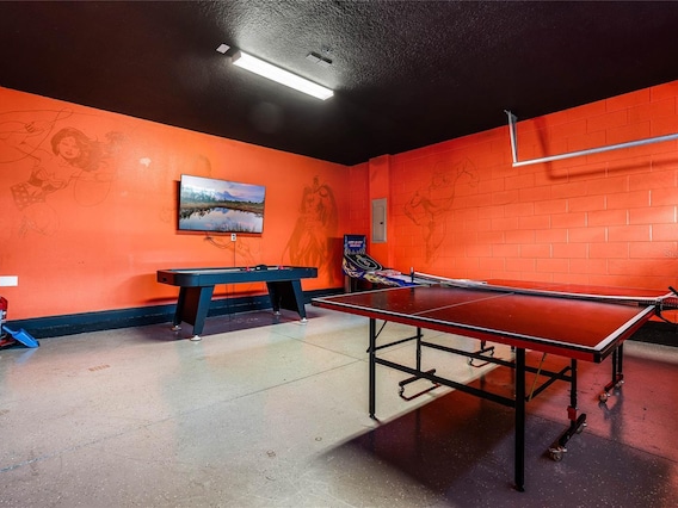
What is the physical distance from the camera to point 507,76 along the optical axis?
3.69 metres

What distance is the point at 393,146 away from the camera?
19.8 feet

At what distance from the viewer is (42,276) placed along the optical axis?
3.90 m

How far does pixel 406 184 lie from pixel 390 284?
2036 millimetres

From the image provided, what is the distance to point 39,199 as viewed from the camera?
3896mm

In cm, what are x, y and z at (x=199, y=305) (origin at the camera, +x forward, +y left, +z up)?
(401, 170, -63)

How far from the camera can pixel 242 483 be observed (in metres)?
1.52

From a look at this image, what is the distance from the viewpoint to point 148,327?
456 centimetres

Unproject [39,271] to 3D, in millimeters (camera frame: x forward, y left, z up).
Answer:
(3888, 3612, -208)

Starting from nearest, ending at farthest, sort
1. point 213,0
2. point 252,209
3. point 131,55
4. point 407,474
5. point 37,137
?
point 407,474, point 213,0, point 131,55, point 37,137, point 252,209

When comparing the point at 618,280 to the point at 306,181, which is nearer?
the point at 618,280

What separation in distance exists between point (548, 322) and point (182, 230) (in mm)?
4879

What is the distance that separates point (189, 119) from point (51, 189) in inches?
76.1

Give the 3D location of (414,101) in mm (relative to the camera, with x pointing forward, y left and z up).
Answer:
(4293, -948, 1926)

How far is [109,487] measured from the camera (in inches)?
57.4

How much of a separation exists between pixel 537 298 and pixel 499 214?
3131 mm

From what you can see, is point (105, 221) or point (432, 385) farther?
point (105, 221)

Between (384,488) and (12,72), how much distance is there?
500 centimetres

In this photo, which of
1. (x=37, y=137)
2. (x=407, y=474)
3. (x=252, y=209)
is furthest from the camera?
(x=252, y=209)

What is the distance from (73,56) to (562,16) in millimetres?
4331

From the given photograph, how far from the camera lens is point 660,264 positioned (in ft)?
13.0

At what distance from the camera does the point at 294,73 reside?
138 inches

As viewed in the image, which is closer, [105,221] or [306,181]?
[105,221]
